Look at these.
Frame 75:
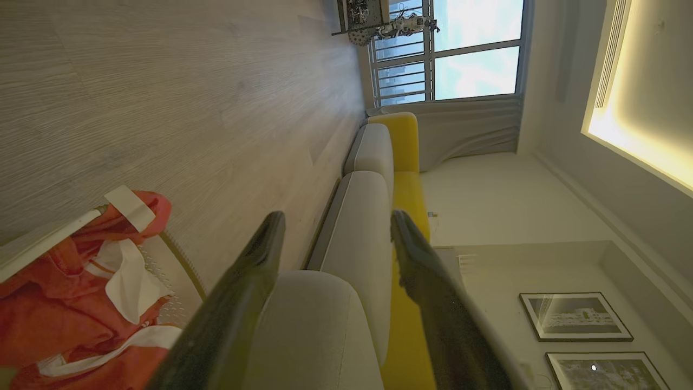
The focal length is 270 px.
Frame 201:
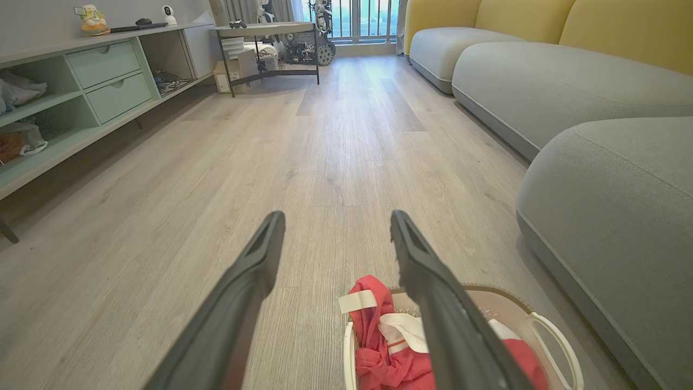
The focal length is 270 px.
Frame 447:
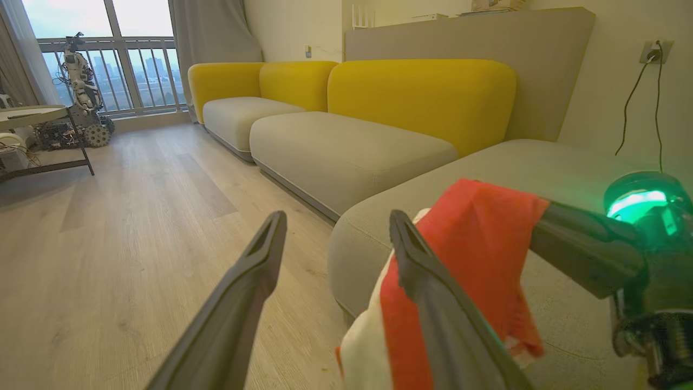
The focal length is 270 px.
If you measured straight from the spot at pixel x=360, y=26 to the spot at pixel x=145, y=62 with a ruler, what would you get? 2.58 m.
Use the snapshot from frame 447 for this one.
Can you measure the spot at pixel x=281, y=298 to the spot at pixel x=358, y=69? 1.39 m.
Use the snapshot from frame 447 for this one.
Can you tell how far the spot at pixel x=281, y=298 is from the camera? 0.82 m.
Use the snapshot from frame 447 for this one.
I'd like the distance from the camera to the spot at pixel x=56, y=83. 2.39 m.
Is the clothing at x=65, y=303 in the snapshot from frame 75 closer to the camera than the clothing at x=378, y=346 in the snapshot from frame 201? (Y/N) Y.
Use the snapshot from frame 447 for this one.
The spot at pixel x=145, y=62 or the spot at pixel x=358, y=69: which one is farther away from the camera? The spot at pixel x=145, y=62.
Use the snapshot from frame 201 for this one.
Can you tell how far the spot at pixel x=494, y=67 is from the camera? 1.22 m.
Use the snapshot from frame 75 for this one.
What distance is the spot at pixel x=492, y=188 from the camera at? 3.07 m.
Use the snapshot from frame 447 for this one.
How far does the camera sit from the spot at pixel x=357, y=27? 2.09 m.
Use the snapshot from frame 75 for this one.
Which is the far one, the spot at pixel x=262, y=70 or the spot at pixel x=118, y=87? The spot at pixel x=262, y=70.
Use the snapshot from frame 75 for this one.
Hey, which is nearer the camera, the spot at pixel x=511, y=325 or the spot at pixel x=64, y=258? The spot at pixel x=64, y=258.
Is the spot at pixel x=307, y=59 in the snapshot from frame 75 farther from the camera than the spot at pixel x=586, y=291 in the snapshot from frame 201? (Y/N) Y.
